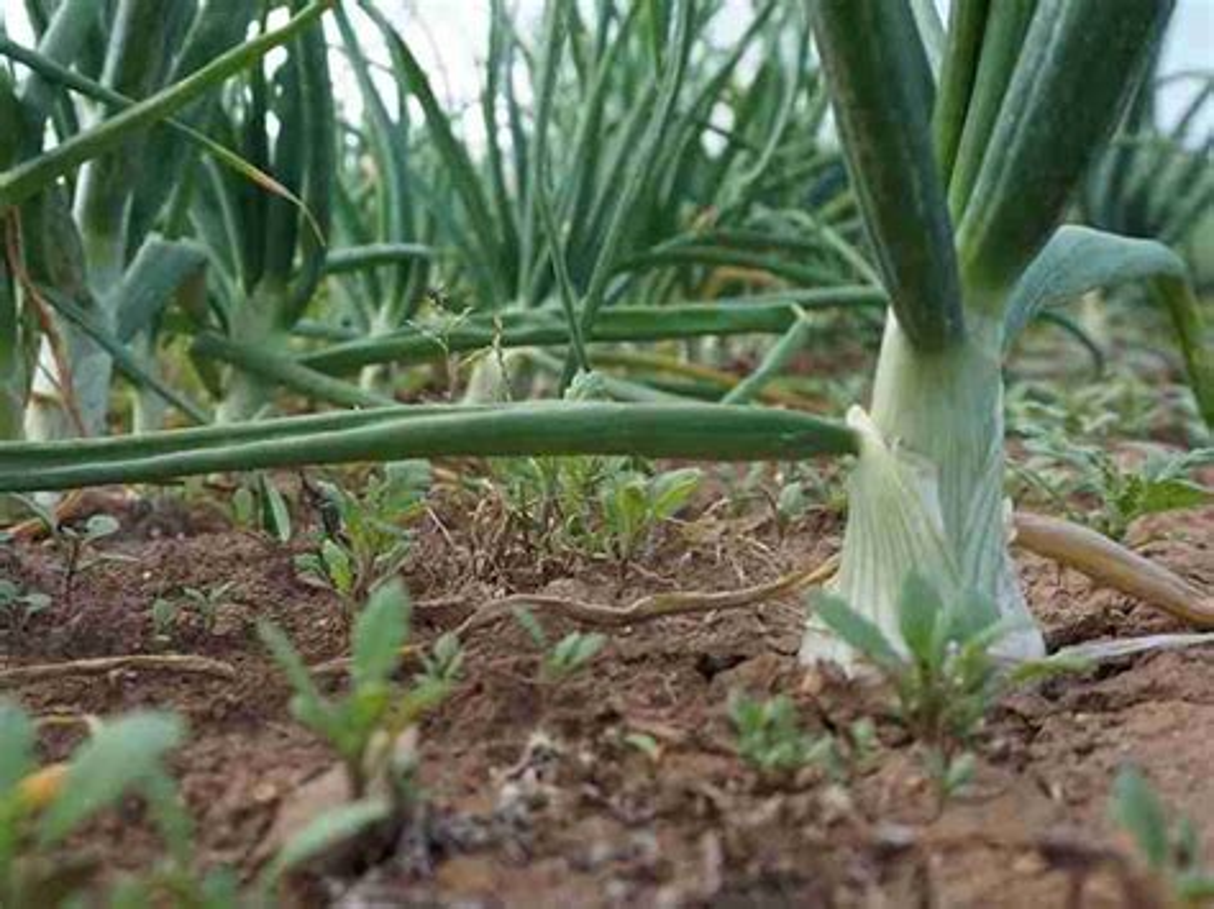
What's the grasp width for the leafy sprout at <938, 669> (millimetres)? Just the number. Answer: 41
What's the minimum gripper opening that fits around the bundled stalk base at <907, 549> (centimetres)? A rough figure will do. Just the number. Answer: 6
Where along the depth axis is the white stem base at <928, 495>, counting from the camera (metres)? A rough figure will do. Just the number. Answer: 0.57
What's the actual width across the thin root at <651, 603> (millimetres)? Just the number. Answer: 6
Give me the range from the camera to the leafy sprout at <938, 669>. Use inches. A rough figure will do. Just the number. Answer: 20
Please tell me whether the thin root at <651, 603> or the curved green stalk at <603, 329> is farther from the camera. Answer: curved green stalk
